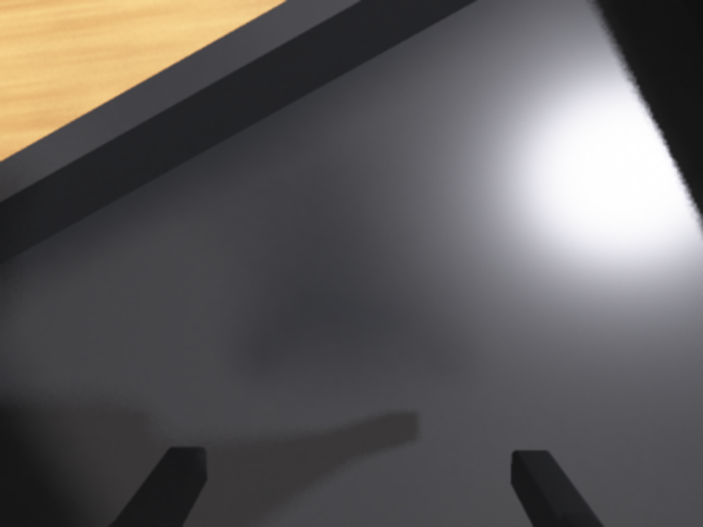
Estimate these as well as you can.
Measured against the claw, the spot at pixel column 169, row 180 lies left.
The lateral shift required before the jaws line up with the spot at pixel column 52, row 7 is 86 millimetres to the left.
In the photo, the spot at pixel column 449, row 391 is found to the right of the gripper.
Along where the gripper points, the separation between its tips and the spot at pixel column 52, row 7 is 47 millimetres.
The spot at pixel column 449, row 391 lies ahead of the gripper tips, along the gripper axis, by 44 millimetres.
